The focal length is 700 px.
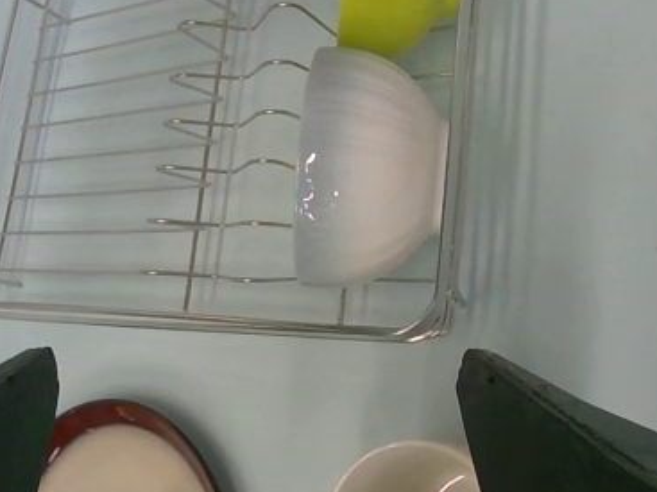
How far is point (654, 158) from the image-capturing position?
37.3 centimetres

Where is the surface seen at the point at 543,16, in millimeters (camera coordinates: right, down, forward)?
(120, -131, 416)

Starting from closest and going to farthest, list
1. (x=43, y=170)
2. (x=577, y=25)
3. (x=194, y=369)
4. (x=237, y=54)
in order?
(x=577, y=25) → (x=194, y=369) → (x=237, y=54) → (x=43, y=170)

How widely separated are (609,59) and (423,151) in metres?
0.148

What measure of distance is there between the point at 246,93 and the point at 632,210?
0.258 meters

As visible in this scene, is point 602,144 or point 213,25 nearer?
point 602,144

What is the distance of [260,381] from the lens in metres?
0.434

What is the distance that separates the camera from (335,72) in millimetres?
313

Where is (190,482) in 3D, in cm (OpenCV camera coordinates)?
(-8.7, 14.6, 42.6)

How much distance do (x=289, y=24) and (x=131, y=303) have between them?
0.224m

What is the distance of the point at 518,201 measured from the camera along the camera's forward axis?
15.59 inches

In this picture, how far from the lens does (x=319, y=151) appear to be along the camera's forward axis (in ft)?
0.986

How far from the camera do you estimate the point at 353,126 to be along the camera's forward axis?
0.302m

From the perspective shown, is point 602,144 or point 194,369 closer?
point 602,144

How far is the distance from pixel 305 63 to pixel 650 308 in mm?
260

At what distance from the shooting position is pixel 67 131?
0.557m

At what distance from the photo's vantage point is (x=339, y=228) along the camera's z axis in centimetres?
30.5

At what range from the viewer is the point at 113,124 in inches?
21.10

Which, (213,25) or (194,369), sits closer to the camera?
(194,369)

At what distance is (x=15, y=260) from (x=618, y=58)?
0.452m

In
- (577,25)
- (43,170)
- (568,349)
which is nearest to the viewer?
(568,349)

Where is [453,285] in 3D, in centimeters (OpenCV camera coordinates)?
(6.6, 2.0, 39.0)

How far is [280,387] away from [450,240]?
155 millimetres
